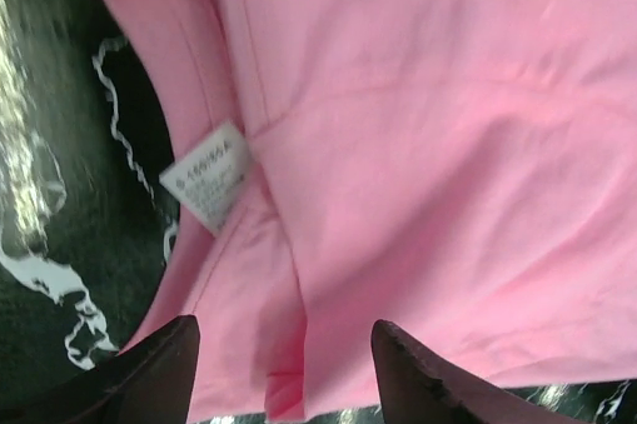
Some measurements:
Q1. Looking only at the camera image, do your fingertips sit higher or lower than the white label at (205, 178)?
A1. lower

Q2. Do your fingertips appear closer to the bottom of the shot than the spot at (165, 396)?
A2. no

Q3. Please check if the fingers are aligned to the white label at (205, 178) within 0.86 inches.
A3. no

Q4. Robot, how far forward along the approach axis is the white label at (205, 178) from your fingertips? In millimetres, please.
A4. 46 millimetres

